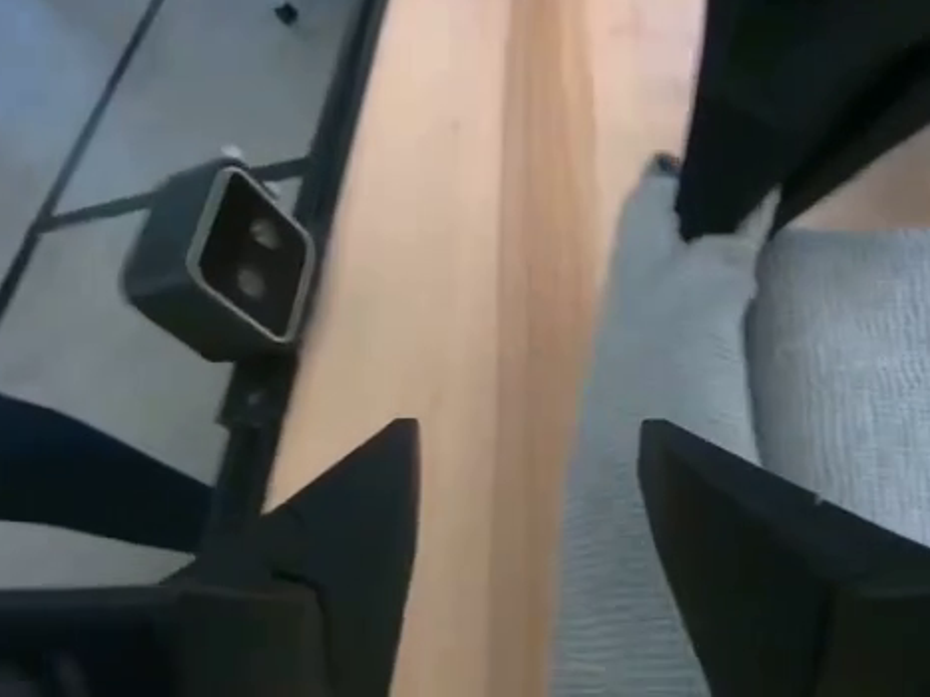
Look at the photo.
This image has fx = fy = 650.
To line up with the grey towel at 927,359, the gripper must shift right.
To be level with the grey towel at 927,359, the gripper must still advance 0.053 meters.
